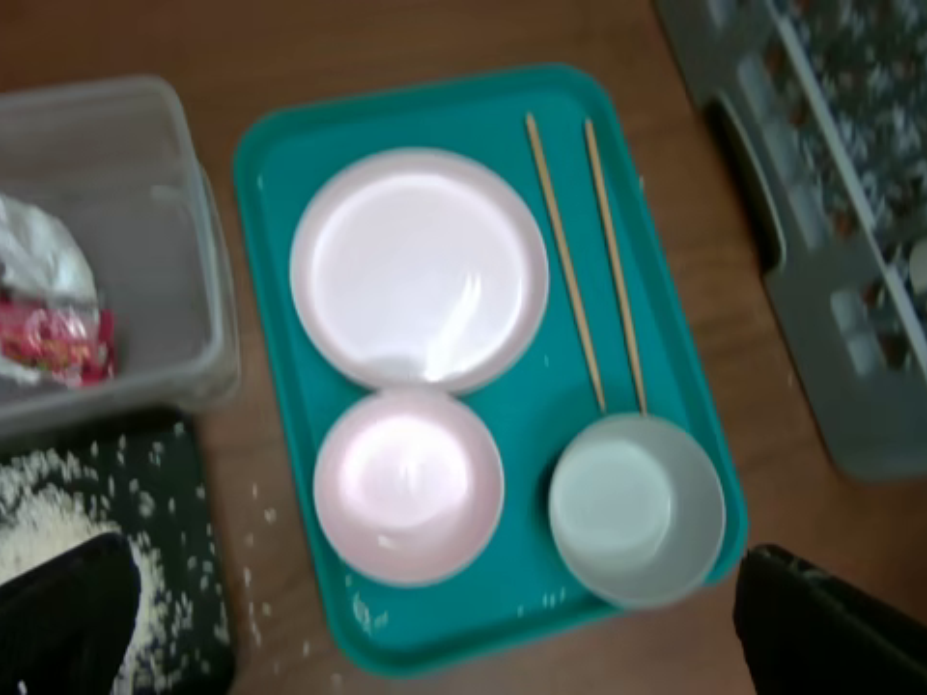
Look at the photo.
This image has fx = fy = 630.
Projected onto the approach axis, the distance from the fingertips to the round bowl at (410, 466) comes to 0.28 metres.
The arm's lateral step to align the jaws with the round bowl at (410, 466) is 0.02 metres to the left.
Horizontally, the white plate at (420, 248) is offset from the gripper to the left.
The white plate at (420, 248) lies at roughly 0.47 metres from the camera.
